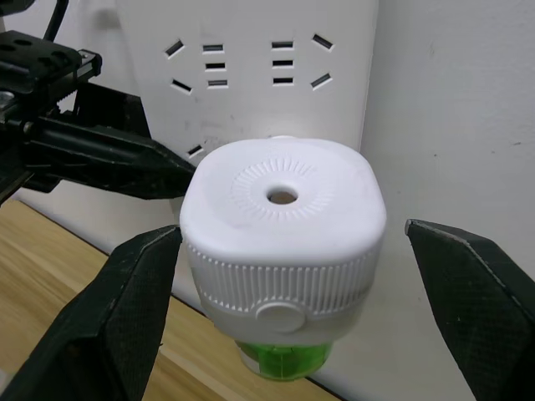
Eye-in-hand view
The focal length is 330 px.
Give the true size of the heater seen at (283, 235) along its longest axis. Report lengths in cm. Return JSON.

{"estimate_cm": 9.1}

So how far away from us is the heater seen at (283, 235) in this picture (cm)? Return JSON.

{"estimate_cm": 8.4}

Looking at the heater seen at (283, 235), how wide is it (cm)? Return JSON.

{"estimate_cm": 5.5}

